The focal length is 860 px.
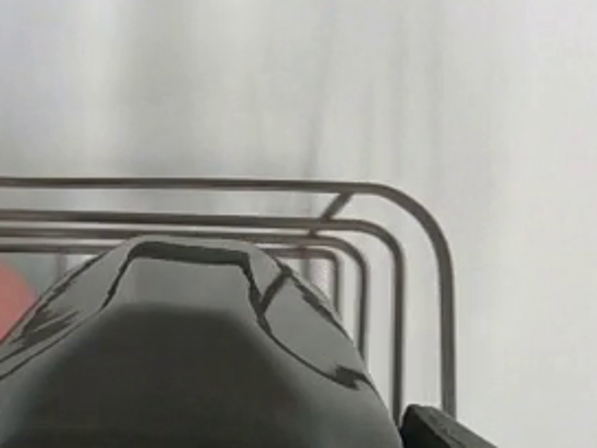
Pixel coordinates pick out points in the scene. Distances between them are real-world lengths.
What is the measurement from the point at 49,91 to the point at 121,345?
0.830ft

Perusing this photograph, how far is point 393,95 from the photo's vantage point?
0.343 m

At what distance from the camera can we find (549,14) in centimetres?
34.8

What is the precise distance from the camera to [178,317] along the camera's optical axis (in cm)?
10.9

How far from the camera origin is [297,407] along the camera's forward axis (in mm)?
99

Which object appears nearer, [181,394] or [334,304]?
[181,394]

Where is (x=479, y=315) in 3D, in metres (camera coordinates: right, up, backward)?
(0.068, -0.035, -0.339)

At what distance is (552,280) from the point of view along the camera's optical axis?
34.2 cm

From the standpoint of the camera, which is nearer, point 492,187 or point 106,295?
point 106,295

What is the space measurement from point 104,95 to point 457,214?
0.144m

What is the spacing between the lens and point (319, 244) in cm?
33.7

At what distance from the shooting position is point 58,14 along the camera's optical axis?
337 mm

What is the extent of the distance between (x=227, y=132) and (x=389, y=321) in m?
0.096

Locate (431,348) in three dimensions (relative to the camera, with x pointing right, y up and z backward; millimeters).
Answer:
(50, -48, -337)

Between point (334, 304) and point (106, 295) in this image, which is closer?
point (106, 295)

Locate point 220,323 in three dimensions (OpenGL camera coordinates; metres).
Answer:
(-0.010, -0.013, -0.110)

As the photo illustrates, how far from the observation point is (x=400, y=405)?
335 millimetres

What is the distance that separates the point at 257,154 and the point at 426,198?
0.067 metres

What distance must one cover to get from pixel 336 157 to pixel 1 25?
14.1 cm

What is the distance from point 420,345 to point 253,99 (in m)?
0.114

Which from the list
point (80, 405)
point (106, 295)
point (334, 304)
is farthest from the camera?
point (334, 304)

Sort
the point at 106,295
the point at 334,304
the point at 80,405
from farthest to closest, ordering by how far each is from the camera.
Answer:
1. the point at 334,304
2. the point at 106,295
3. the point at 80,405

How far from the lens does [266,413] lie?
95 millimetres
